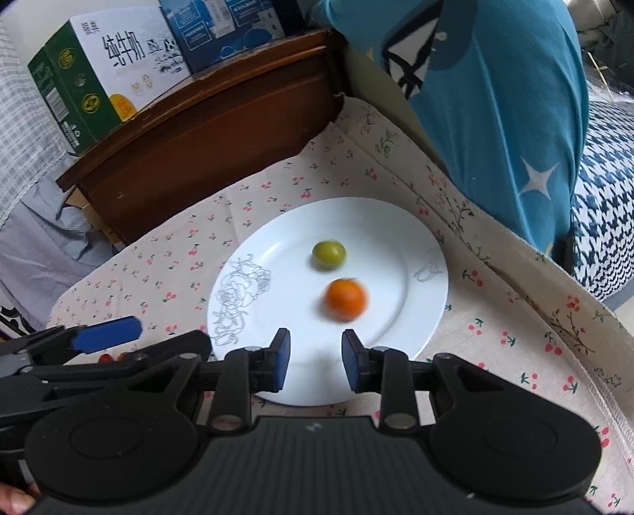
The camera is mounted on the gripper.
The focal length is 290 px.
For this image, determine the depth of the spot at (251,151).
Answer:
Around 0.398 m
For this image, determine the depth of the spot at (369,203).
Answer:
Around 0.279 m
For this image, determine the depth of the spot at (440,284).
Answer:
Around 0.199 m
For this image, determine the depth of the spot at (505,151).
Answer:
Around 0.115 m
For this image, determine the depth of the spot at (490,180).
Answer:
Around 0.137 m
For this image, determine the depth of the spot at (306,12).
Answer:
Around 0.392 m
